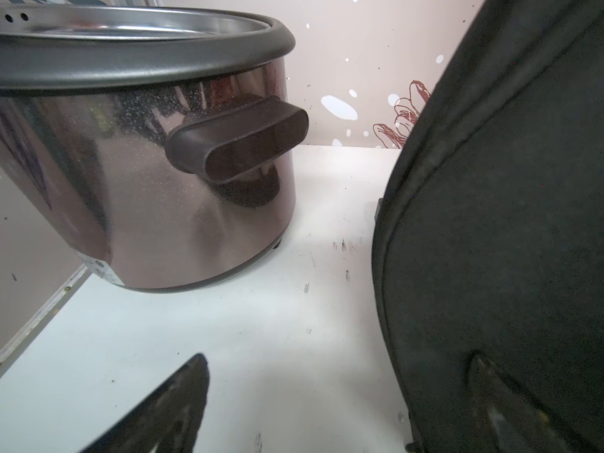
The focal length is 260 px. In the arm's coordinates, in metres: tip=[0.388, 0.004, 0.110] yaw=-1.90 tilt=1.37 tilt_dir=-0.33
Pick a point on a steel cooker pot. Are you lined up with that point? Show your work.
Steel cooker pot: at (132, 116)
Where the gripper would land if lowered vertically: (332, 443)
Error right in the picture ≈ -0.098 m
Error up in the picture ≈ 0.080 m
Picture right, in the arm's axes = (cos(yaw), sin(yaw)) = (cos(-1.90), sin(-1.90)) = (-0.323, -0.946)
Picture up, in the arm's axes = (-sin(yaw), cos(yaw)) = (0.946, -0.323)
Move = error right × picture right + error up × picture up = -0.098 × (-0.323, -0.946) + 0.080 × (0.946, -0.323) = (0.107, 0.067) m
Target = tip + move = (0.388, 0.004) + (0.107, 0.067) = (0.495, 0.071) m
Distance to move = √(0.107² + 0.067²) = 0.126 m
Lined up (within 0.02 m)? 0.126 ≥ 0.02, so no
